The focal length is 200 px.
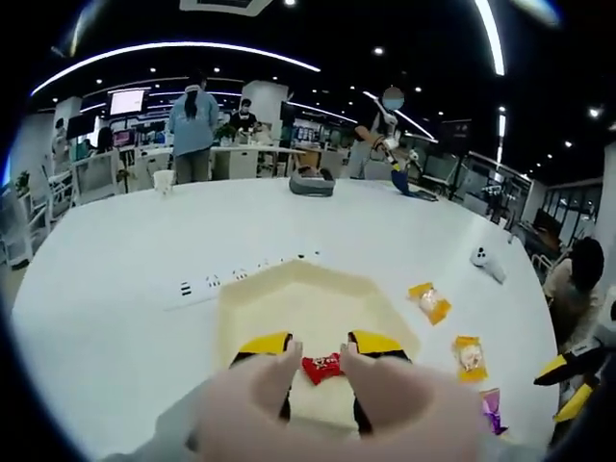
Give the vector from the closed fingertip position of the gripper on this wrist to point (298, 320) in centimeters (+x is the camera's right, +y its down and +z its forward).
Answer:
(-1.7, 4.5, 9.6)

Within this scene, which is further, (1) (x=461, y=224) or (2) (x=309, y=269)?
(1) (x=461, y=224)

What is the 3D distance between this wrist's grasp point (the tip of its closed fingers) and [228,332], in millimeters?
105

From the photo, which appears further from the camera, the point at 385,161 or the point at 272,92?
the point at 272,92

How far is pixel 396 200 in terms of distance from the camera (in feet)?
2.953

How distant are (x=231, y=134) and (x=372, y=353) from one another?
309.4 centimetres

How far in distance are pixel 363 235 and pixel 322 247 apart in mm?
132

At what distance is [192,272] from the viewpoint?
0.258 metres

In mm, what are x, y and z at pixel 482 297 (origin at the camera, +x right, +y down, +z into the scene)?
(353, 127, 309)

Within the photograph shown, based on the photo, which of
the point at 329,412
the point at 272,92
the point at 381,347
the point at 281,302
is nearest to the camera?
the point at 381,347

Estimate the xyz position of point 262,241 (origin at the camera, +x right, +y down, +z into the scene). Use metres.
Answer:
(-0.101, 0.006, 0.377)

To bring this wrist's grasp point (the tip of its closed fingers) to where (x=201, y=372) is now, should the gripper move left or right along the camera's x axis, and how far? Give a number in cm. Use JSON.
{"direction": "left", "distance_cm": 10.5}

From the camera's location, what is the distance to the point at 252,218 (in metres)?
0.456

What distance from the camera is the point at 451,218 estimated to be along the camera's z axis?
0.847 m

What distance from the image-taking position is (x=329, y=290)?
0.887ft

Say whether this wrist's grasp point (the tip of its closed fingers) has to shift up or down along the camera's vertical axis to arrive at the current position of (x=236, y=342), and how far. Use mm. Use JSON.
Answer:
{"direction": "down", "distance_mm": 54}

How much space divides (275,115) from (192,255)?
17.868 feet

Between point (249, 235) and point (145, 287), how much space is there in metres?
0.224

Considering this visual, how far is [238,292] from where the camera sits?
0.219m

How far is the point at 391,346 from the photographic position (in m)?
0.080

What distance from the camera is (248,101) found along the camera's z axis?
3111 millimetres

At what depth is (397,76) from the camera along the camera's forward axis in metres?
2.932

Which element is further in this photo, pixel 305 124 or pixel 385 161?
pixel 305 124

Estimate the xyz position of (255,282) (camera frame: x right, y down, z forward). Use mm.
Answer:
(-74, 55, 237)

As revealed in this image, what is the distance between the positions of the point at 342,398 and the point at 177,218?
0.473 m

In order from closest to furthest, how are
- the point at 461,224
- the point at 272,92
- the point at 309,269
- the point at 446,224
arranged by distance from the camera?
the point at 309,269 < the point at 446,224 < the point at 461,224 < the point at 272,92
